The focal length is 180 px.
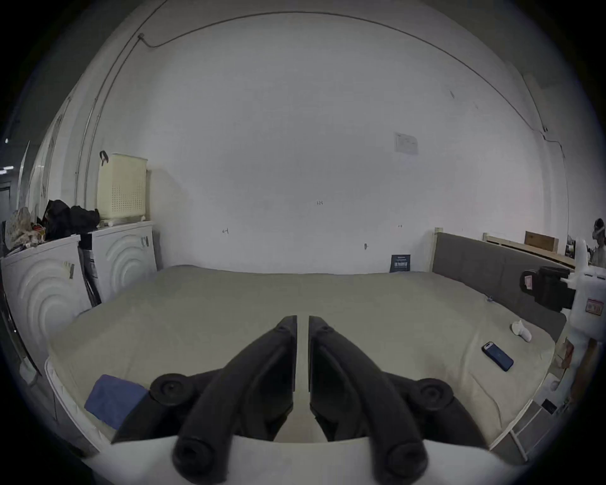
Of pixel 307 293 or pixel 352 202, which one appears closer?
pixel 307 293

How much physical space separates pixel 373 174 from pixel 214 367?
1.349 metres

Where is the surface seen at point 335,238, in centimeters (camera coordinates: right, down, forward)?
(22.2, -3.0, 121.4)

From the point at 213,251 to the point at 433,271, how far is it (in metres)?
1.680

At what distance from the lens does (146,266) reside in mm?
963

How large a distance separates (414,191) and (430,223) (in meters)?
0.306

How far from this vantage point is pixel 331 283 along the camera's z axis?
1027mm

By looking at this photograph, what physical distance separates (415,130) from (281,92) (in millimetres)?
1088

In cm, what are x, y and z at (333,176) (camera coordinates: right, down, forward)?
(20.1, -45.1, 114.4)

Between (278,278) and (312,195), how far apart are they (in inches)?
22.76

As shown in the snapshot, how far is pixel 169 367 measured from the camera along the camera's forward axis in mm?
317

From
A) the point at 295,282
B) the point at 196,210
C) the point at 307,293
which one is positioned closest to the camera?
the point at 307,293

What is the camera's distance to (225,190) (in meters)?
1.139

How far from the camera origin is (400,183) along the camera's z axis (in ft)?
3.799

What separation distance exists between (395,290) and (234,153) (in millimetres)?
1349

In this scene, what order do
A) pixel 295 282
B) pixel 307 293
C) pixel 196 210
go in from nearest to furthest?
pixel 307 293 → pixel 295 282 → pixel 196 210

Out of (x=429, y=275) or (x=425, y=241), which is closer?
(x=429, y=275)

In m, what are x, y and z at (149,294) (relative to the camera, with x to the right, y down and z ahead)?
(-0.779, 0.260, 0.659)

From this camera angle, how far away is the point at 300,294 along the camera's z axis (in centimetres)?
86.4

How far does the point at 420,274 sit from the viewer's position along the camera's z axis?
1.115 metres

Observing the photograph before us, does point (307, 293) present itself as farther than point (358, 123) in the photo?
No

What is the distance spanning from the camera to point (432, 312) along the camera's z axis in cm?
62.8

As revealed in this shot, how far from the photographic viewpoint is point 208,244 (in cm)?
119.8
